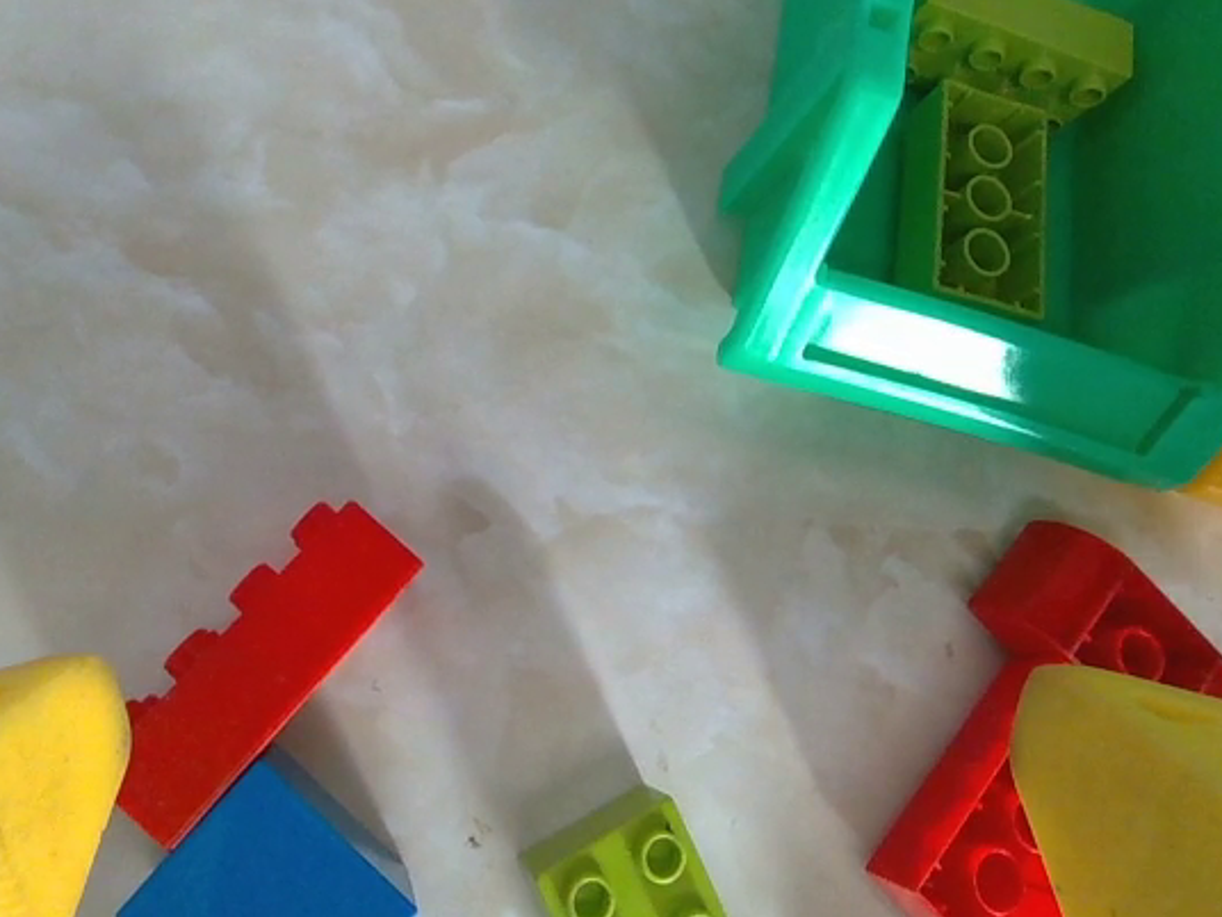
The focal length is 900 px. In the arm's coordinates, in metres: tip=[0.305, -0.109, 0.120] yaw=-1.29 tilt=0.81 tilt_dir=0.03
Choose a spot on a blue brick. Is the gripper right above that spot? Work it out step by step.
Blue brick: at (270, 854)
Spot straight below the gripper: (436, 692)
Offset right in the image: about -0.030 m
Offset up in the image: about -0.026 m
Image right, in the arm's axes = (cos(yaw), sin(yaw)) = (cos(-1.29), sin(-1.29)) = (0.277, -0.961)
Image up, in the arm's axes = (-sin(yaw), cos(yaw)) = (0.961, 0.277)
Move = offset right * image right + offset up * image up = -0.030 * (0.277, -0.961) + (-0.026) * (0.961, 0.277) = (-0.033, 0.022) m
New position = tip + move = (0.305, -0.109) + (-0.033, 0.022) = (0.272, -0.087) m
Length of the move = sqrt((-0.033)^2 + 0.022^2) = 0.040 m
Lined up (within 0.02 m)? 0.040 >= 0.02, so no
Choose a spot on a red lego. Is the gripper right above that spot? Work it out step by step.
Red lego: at (240, 680)
Spot straight below the gripper: (436, 692)
Offset right in the image: about -0.038 m
Offset up in the image: about 0.002 m
Image right, in the arm's axes = (cos(yaw), sin(yaw)) = (cos(-1.29), sin(-1.29)) = (0.277, -0.961)
Image up, in the arm's axes = (-sin(yaw), cos(yaw)) = (0.961, 0.277)
Move = offset right * image right + offset up * image up = -0.038 * (0.277, -0.961) + 0.002 * (0.961, 0.277) = (-0.009, 0.037) m
New position = tip + move = (0.305, -0.109) + (-0.009, 0.037) = (0.296, -0.072) m
Length of the move = sqrt((-0.009)^2 + 0.037^2) = 0.038 m
Lined up (within 0.02 m)? 0.038 >= 0.02, so no
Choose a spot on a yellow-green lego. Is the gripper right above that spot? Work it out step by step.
Yellow-green lego: at (990, 30)
Spot straight below the gripper: (436, 692)
Offset right in the image: about 0.135 m
Offset up in the image: about 0.170 m
Image right, in the arm's axes = (cos(yaw), sin(yaw)) = (cos(-1.29), sin(-1.29)) = (0.277, -0.961)
Image up, in the arm's axes = (-sin(yaw), cos(yaw)) = (0.961, 0.277)
Move = offset right * image right + offset up * image up = 0.135 * (0.277, -0.961) + 0.170 * (0.961, 0.277) = (0.201, -0.083) m
New position = tip + move = (0.305, -0.109) + (0.201, -0.083) = (0.506, -0.192) m
Length of the move = sqrt(0.201^2 + (-0.083)^2) = 0.217 m
Lined up (within 0.02 m)? 0.217 >= 0.02, so no
